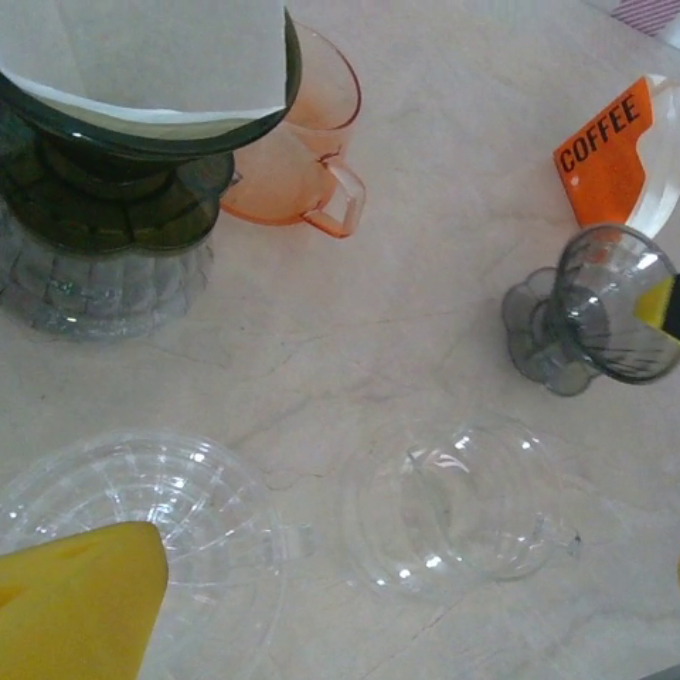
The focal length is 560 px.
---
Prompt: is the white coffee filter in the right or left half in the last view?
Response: left

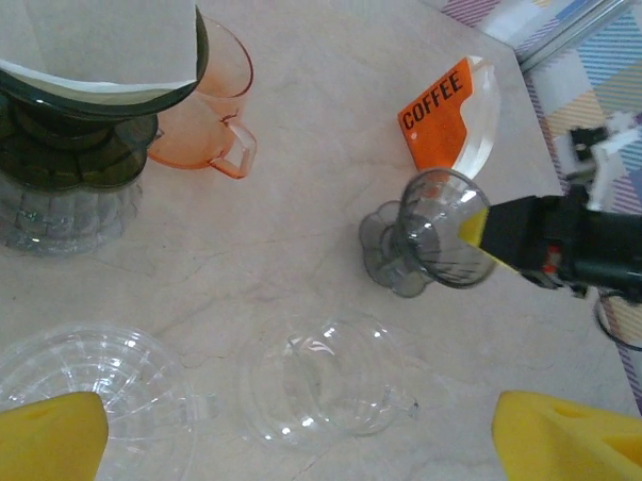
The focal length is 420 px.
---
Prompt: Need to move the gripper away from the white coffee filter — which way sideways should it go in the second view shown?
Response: right

